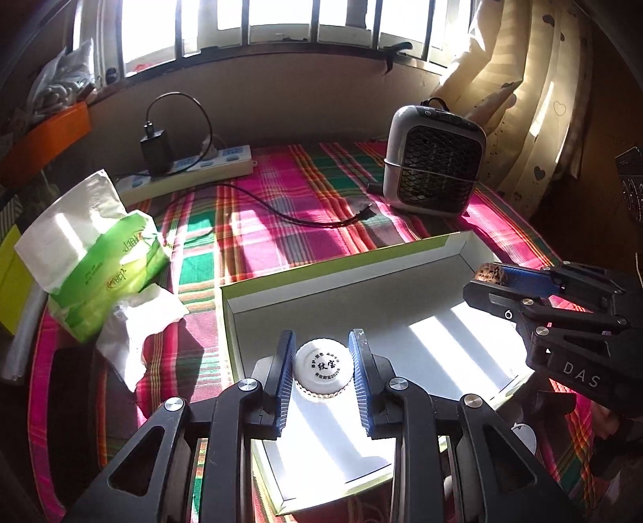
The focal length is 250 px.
Prompt: Locate a grey fan heater and estimate the distance from the camera (meters).
Response: (432, 161), 0.233 m

Prompt: What depth does the camera see the power strip at?
Response: 0.311 m

Prompt: How far off is the spot at (173, 364) from whoever took this picture?
Response: 0.154 m

